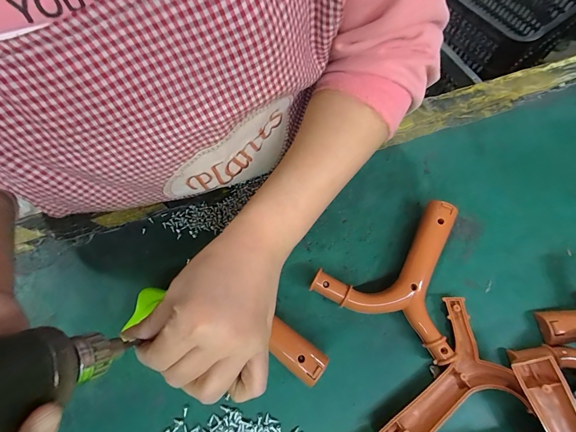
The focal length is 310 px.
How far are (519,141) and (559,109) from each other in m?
0.068

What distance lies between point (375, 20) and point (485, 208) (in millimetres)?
235

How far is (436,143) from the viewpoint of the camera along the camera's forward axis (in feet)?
1.160

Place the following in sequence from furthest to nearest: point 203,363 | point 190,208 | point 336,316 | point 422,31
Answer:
point 190,208 → point 336,316 → point 422,31 → point 203,363

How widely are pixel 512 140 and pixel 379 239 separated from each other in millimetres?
199

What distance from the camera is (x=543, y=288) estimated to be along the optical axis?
11.73 inches

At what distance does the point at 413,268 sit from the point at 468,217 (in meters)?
0.094

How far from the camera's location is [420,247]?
0.296m

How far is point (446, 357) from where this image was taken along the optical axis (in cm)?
26.3

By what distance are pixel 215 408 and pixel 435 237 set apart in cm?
25.8

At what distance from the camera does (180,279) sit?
209 mm

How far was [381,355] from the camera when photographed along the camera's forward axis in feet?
0.948

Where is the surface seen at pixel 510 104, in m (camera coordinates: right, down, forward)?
(0.264, -0.132, 0.361)

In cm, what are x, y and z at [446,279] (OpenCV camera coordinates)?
(15.8, 6.3, 30.4)

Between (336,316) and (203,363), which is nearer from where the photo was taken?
(203,363)

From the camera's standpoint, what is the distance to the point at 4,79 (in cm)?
14.3

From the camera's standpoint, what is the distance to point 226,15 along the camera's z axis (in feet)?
0.475

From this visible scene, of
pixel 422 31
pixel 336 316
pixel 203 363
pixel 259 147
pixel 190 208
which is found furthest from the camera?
pixel 190 208

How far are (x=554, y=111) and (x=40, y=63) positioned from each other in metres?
0.484

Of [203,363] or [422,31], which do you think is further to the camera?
[422,31]

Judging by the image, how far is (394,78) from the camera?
0.742 ft

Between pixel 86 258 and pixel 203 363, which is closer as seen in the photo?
pixel 203 363

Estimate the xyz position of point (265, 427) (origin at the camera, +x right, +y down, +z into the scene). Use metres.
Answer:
(-0.020, 0.186, 0.268)
